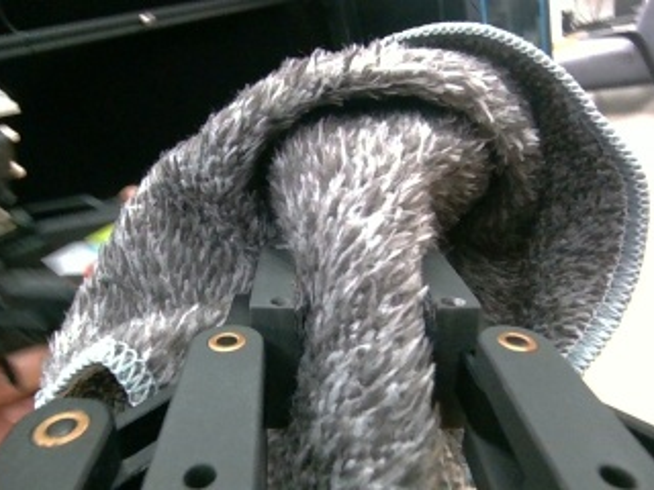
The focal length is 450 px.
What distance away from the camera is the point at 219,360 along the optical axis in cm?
6.3

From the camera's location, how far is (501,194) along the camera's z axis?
10.9 cm

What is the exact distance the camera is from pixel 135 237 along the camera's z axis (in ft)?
0.301

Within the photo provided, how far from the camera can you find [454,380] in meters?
0.074

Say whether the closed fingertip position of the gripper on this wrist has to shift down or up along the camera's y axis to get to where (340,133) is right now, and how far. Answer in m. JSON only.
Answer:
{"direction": "up", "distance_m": 0.027}

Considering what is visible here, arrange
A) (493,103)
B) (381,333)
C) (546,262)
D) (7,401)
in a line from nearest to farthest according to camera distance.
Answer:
(381,333) < (493,103) < (546,262) < (7,401)

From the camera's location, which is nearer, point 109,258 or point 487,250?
point 109,258

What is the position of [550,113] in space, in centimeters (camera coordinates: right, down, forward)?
(5.1, -3.0, 10.2)

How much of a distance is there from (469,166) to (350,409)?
2.13 inches

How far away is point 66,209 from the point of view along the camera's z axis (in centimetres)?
21.7

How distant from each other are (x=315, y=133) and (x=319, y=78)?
0.035ft

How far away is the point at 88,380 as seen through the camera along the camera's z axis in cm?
9.0

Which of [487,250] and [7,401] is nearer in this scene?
[487,250]

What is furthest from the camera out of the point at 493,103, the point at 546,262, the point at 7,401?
the point at 7,401

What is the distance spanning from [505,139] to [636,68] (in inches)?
127.50

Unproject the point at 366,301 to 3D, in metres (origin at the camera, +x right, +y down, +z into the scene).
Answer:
(0.006, 0.009, 0.070)

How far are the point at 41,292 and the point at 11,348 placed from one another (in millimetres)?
30

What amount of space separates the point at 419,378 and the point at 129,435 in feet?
0.144

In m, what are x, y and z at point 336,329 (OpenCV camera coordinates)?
(0.001, 0.013, 0.070)

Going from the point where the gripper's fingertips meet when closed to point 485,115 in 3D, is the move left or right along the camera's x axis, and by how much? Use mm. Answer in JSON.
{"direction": "right", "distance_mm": 27}

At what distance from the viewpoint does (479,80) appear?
0.286ft

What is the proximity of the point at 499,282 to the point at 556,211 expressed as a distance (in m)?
0.023

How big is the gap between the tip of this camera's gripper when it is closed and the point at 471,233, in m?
0.036

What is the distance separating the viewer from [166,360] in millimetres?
90

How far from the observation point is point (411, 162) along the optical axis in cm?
8.0

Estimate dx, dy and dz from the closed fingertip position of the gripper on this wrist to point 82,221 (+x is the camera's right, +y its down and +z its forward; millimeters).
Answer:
(-120, -18, 93)
